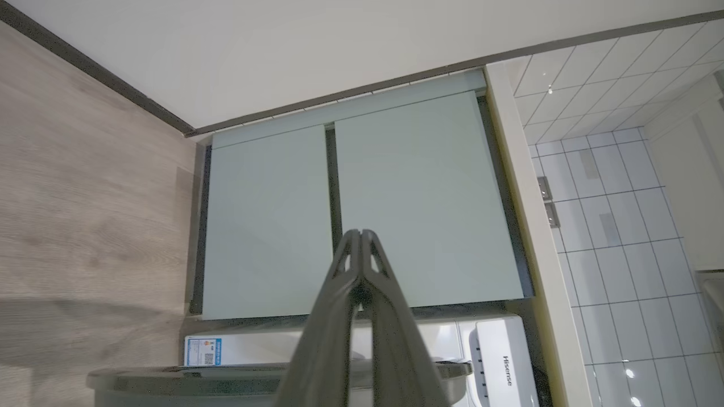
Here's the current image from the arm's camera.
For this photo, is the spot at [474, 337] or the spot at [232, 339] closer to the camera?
Measured from the camera, the closer of the spot at [474, 337] and the spot at [232, 339] is the spot at [474, 337].
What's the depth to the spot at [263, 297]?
The picture puts the spot at [263, 297] at a depth of 66.7 cm.
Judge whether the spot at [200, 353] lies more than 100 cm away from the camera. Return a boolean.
False
